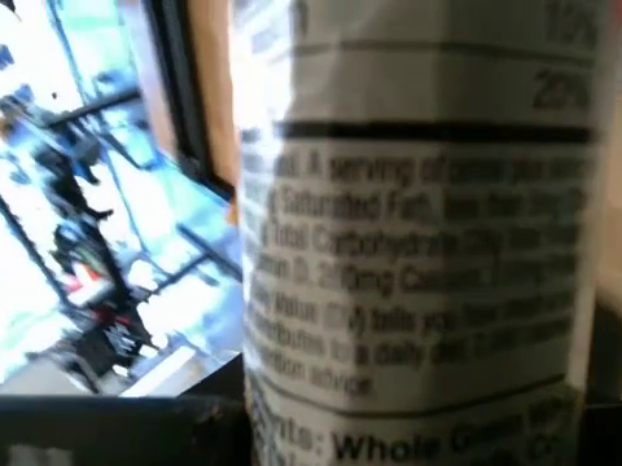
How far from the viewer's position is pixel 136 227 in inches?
145.75

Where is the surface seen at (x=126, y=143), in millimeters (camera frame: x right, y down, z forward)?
(-1286, -628, 2982)

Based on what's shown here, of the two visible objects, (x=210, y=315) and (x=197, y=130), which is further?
(x=210, y=315)

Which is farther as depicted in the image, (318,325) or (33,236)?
(33,236)

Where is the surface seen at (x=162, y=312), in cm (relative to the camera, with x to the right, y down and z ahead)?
(-139.6, 75.4, 400.8)

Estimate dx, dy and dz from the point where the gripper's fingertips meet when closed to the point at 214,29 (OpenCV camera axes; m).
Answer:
(-0.134, -0.273, 0.416)

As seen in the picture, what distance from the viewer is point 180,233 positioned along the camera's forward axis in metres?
3.311

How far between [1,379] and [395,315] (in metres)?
4.215

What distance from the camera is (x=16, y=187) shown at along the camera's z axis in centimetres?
311.5

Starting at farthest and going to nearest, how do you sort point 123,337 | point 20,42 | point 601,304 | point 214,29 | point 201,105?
point 20,42, point 123,337, point 201,105, point 214,29, point 601,304

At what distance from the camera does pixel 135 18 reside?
612mm

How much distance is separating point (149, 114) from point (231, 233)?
200.0 centimetres

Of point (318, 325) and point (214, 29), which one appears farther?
point (214, 29)

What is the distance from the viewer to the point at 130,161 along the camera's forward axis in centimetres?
303.9

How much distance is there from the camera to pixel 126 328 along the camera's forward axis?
228.6 centimetres

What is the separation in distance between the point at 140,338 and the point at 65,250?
0.621 m

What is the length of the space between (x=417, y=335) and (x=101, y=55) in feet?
10.024

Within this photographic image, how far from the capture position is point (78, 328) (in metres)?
2.091

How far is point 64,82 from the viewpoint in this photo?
2925 millimetres

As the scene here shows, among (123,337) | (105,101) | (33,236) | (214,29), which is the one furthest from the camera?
(33,236)

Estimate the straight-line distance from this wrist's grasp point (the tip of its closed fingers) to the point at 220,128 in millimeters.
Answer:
568

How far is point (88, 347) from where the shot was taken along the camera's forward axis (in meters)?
2.126

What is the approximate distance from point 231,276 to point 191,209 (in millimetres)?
554

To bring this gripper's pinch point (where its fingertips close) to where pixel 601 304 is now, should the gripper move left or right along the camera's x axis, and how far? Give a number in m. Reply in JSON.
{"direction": "right", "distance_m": 0.226}

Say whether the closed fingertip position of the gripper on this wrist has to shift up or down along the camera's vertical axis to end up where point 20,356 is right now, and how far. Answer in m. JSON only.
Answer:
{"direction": "down", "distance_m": 0.972}

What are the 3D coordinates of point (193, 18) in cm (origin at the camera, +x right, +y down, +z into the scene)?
(-14.9, -27.3, 54.1)

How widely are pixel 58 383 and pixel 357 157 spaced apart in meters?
3.894
